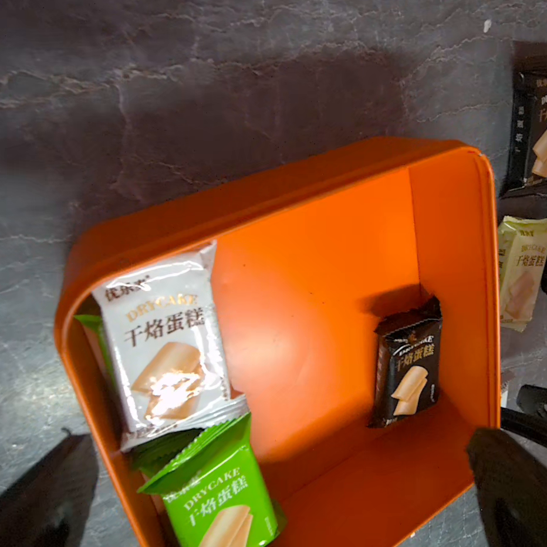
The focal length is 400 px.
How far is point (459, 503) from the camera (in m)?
0.331
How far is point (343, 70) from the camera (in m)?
0.202
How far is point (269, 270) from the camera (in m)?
0.205
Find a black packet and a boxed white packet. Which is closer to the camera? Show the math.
Black packet: pixel (408, 365), depth ≈ 23.8 cm
Boxed white packet: pixel (167, 348), depth ≈ 15.8 cm
Compare the depths: 15.8 < 23.8
Closer: boxed white packet
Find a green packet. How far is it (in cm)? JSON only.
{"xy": [219, 506], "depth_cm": 18.3}
